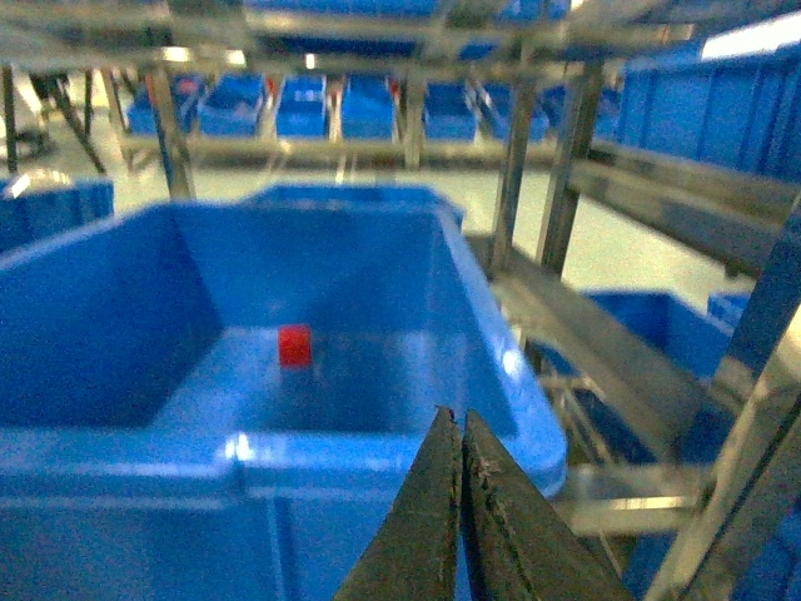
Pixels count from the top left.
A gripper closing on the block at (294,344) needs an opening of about 4cm.
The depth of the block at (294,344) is 56cm.
